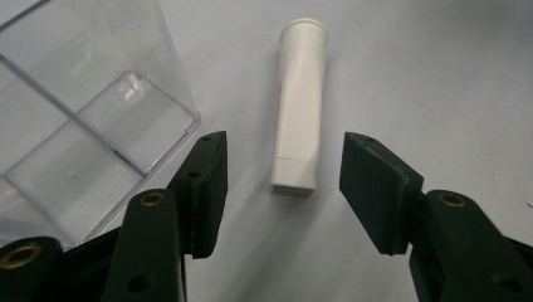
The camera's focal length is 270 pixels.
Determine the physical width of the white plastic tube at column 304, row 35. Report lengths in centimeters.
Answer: The white plastic tube at column 304, row 35: about 1.9 centimeters.
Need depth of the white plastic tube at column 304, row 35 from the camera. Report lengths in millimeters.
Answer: Its depth is about 138 millimeters.
